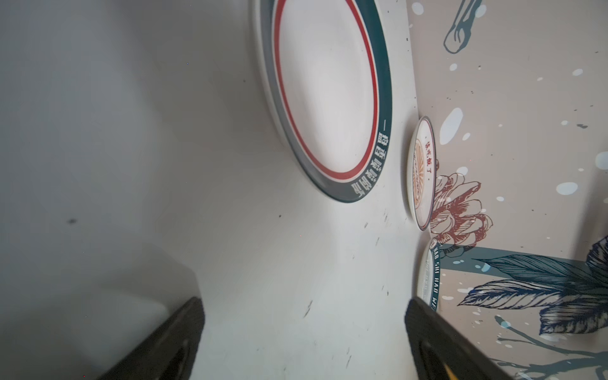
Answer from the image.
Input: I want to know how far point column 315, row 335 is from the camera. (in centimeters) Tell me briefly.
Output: Depth: 16.4 cm.
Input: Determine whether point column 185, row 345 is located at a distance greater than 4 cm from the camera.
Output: yes
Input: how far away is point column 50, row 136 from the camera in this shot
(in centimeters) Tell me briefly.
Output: It's 6.1 cm away.
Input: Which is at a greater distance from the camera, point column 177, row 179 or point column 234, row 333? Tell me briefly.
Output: Point column 234, row 333, by depth.
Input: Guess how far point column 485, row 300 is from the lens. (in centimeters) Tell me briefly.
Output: Maybe 55.1 cm.
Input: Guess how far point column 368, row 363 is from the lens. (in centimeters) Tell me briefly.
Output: Roughly 24.1 cm from the viewpoint.
